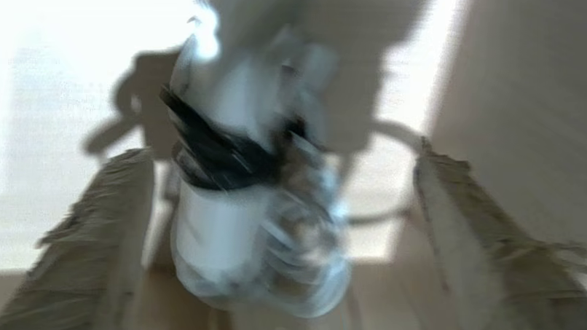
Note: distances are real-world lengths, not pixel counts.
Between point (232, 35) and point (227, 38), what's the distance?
about 0.2 centimetres
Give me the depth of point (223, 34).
about 15.6 centimetres
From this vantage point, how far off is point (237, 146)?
about 16.5 centimetres
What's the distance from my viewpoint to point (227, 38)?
about 15.6 centimetres
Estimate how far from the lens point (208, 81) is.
about 16.0 centimetres
